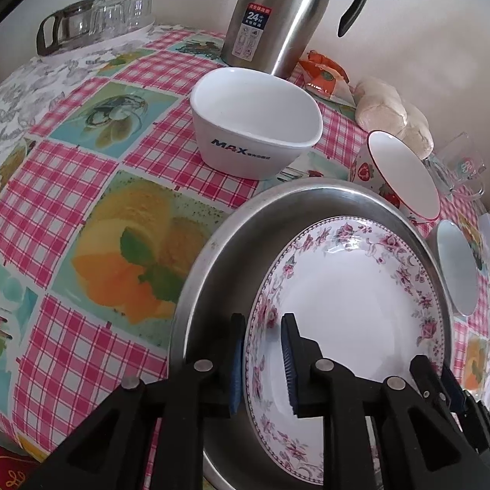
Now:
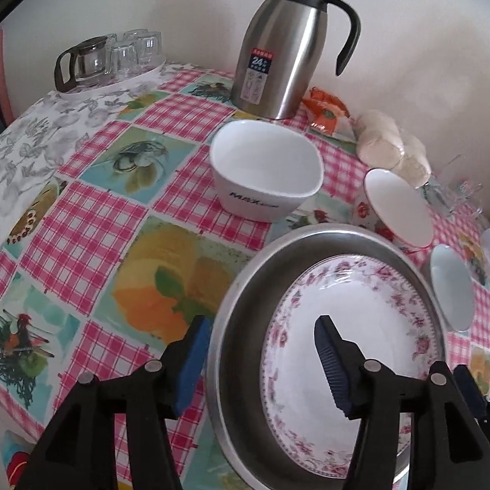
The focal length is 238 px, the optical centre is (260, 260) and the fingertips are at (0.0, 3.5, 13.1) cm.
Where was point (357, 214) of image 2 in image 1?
[359, 177]
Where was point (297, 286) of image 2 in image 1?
[291, 250]
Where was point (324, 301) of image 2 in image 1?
[321, 272]
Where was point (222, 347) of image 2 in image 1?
[193, 323]
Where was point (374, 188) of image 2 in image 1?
[378, 150]
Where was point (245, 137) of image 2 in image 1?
[233, 83]
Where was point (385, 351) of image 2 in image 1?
[386, 334]
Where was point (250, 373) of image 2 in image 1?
[232, 363]
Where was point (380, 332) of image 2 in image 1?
[381, 312]
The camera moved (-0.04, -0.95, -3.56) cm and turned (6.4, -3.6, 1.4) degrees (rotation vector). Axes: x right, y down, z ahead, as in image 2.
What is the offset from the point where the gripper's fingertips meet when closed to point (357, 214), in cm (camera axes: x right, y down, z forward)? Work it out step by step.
Match in image 1: (359, 177)
Lens distortion: too large to triangulate
Estimated depth ≈ 24.6 cm
Right of the camera ≈ 10.9 cm
Down from the camera ≈ -5.1 cm
Offset = (right, down, depth) - fingertips = (10.9, -5.1, 24.6) - (0.0, 3.5, 13.1) = (10.9, -8.6, 11.5) cm
If I closed now, would that point be between the fingertips? no
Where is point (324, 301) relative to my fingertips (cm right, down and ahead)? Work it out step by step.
Match in image 1: (321, 272)
Lens distortion: small
Without the rotation = (321, 272) rotated by (-6.4, 3.6, -1.4) degrees = (339, 298)
Disparity in x = 339 - 324 = 15 px
Pixels from centre = 339 - 260 = 79 px
Depth = (focal length · move right - pixels from centre · move ahead) / disparity = (238 · (-0.04) - 79 · (-3.56)) / 15 = (-9.52 - (-281.24)) / 15 = 271.72 / 15 = 18.1 cm
Right of the camera ≈ 5.0 cm
Down from the camera ≈ 3.2 cm
Offset = (right, down, depth) - fingertips = (5.0, 3.2, 18.1) - (0.0, 3.5, 13.1) = (5.0, -0.3, 5.0) cm
If I closed now, would that point be between the fingertips? no
